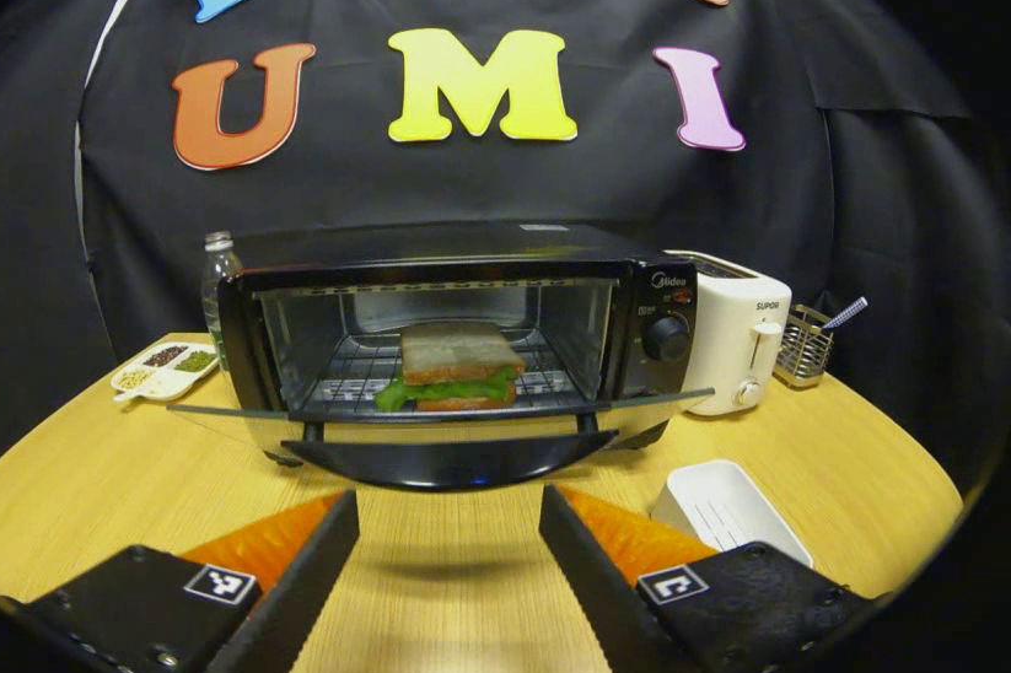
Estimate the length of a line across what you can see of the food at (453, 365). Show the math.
Physical size ≈ 9.9 cm
Opposite edges: (402, 365), (523, 365)
Size in the image = 523 - 402 = 121 px
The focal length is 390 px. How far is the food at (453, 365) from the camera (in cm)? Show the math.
Depth = focal length * physical size / size in the image = 390 * 9.9 / 121 = 31.9 cm
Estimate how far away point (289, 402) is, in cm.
29.1
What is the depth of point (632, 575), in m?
0.074
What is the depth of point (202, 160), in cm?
55.8
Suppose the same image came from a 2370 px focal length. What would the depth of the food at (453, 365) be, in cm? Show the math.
Depth = focal length * physical size / size in the image = 2370 * 9.9 / 121 = 193.9 cm
